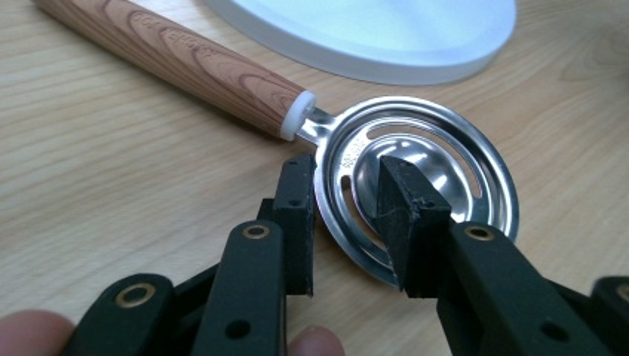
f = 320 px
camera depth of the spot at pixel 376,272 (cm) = 9
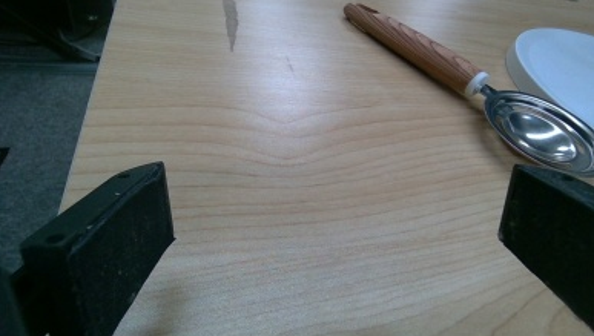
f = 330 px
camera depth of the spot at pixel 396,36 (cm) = 24
